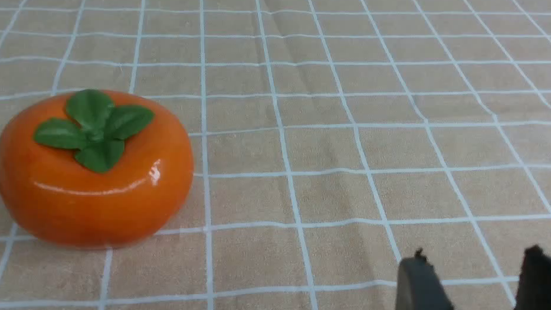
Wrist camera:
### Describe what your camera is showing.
A glossy orange persimmon with green leaves, possibly artificial, sits on the left of a light brown cloth with a white grid pattern, and dark gripper tips show at the bottom right.

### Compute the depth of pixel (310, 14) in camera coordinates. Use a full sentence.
In this image, the depth of pixel (310, 14) is roughly 460 millimeters.

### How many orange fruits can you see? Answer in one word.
One

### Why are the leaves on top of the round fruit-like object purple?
The leaves on top of it are green, not purple.

